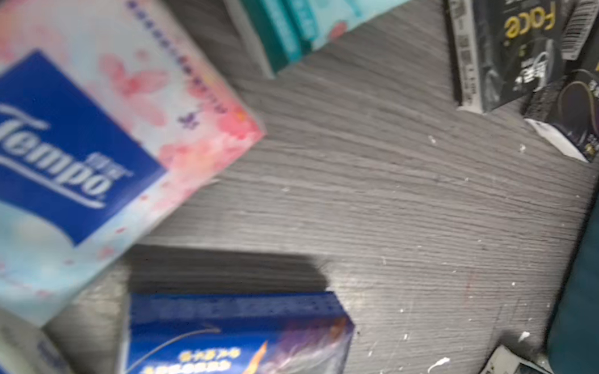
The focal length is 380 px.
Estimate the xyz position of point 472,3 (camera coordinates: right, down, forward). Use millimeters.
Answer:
(63, -64, 133)

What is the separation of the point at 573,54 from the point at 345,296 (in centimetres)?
15.2

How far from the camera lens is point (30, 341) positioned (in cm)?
12.5

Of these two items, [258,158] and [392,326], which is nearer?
[258,158]

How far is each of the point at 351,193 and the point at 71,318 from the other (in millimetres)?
102

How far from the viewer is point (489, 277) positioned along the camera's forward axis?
201 mm

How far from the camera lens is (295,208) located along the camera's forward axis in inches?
6.02

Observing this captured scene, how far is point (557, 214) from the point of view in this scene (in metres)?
0.207

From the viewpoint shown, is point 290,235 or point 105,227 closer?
point 105,227

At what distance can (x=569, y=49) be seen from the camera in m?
0.163

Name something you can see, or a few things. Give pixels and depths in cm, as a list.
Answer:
- pink-white packet (37, 143): 9.9 cm

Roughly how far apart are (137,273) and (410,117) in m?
0.115

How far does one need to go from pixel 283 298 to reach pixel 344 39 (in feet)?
0.308

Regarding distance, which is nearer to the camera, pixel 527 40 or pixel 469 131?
pixel 527 40

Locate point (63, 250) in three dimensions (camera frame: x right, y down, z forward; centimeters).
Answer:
(-5.4, 1.5, 10.7)

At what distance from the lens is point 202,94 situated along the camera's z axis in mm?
106

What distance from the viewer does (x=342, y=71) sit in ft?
0.474

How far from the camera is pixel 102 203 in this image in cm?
10.6
